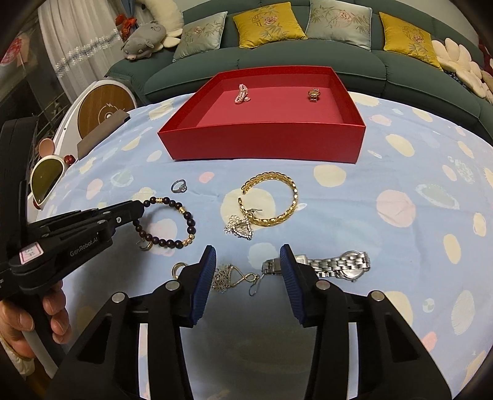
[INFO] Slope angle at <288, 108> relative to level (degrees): 0°
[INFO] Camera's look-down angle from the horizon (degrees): 52°
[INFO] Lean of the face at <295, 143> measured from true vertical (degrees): 1°
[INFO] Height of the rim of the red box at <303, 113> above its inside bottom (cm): 4.8 centimetres
